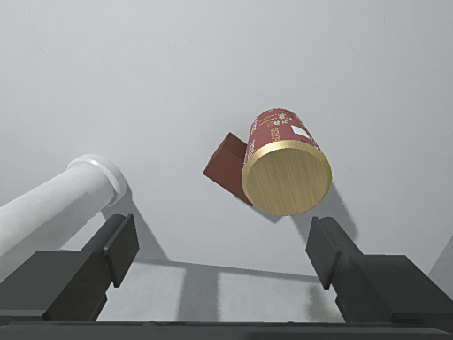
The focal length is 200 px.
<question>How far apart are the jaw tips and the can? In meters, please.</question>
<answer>0.067m</answer>
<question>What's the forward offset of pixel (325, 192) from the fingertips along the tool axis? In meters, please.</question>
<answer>0.045m</answer>
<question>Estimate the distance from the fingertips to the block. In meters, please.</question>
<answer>0.126m</answer>
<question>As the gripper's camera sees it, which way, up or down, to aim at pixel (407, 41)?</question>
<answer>up</answer>
